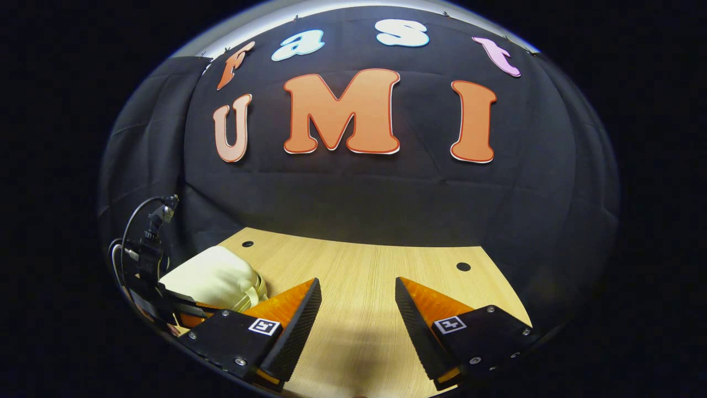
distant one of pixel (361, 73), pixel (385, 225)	pixel (385, 225)
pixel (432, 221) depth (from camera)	21.7 inches
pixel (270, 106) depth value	18.0 inches
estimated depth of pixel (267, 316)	3.1 inches
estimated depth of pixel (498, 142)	14.9 inches
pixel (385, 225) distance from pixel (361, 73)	22.1 inches
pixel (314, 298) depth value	4.8 inches
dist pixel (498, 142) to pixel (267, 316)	25.4 inches
